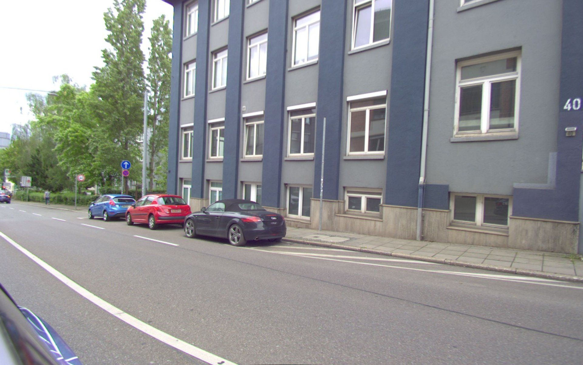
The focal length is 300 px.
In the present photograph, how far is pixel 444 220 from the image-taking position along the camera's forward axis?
8.84 metres

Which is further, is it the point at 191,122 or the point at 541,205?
the point at 191,122

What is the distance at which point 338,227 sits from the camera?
36.7 feet

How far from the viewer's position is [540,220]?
741 centimetres

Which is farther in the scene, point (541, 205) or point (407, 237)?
point (407, 237)

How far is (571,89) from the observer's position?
713 cm

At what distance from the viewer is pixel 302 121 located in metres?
14.5

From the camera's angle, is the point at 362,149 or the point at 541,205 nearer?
the point at 541,205

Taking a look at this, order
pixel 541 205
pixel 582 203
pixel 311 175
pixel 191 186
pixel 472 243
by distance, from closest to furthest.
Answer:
1. pixel 582 203
2. pixel 541 205
3. pixel 472 243
4. pixel 311 175
5. pixel 191 186

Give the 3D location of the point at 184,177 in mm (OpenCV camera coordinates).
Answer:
(-6310, -229, 18644)

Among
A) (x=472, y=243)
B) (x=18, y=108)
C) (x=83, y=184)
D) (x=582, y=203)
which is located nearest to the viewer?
(x=582, y=203)

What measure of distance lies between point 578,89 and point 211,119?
14925 millimetres

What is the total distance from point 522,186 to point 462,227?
179 cm

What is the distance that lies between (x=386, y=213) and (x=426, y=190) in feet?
4.72

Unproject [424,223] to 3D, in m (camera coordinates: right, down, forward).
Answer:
(4.14, 1.22, 9.16)

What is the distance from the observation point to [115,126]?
89.9 feet

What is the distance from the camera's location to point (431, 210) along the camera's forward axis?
9.07 metres

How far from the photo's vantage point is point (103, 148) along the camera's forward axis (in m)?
26.6

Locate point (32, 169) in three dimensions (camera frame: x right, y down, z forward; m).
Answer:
(-42.90, -1.91, 51.16)

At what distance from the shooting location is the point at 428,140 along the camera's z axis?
9.25m

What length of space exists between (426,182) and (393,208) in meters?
1.30

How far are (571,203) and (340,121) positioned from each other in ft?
22.4

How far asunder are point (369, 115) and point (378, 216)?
5.06m
